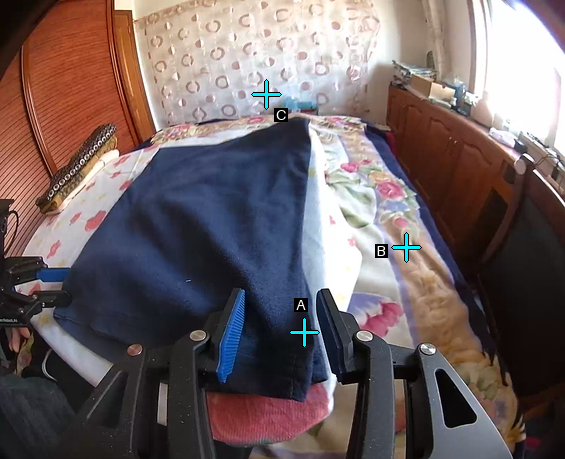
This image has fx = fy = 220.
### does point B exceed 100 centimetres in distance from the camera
No

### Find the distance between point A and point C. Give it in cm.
213.3

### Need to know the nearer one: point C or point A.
point A

